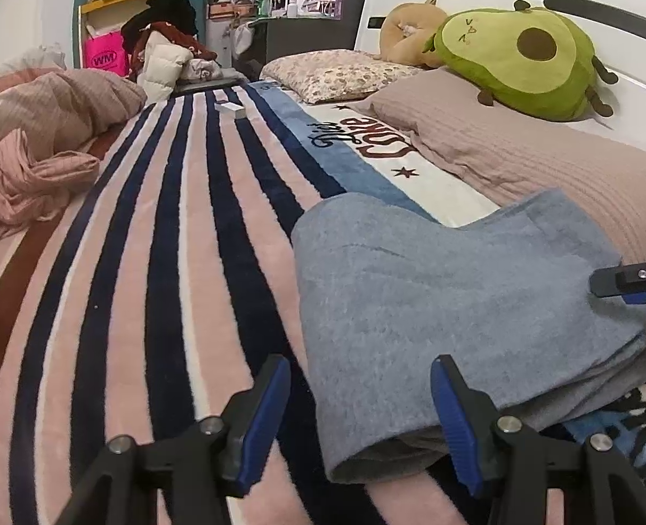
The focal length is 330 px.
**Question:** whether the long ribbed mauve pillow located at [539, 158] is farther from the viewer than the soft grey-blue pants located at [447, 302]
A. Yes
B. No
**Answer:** A

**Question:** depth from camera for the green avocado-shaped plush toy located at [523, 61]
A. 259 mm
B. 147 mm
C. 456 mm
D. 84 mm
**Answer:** C

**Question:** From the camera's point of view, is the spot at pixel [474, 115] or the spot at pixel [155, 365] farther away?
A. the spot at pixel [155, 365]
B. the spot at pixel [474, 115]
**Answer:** B

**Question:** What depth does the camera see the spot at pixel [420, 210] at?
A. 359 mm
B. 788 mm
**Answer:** A

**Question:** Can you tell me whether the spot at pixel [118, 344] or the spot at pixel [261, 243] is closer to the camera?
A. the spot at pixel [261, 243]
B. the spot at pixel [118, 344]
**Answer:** B

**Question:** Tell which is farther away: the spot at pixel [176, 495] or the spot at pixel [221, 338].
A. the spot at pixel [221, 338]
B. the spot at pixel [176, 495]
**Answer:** A

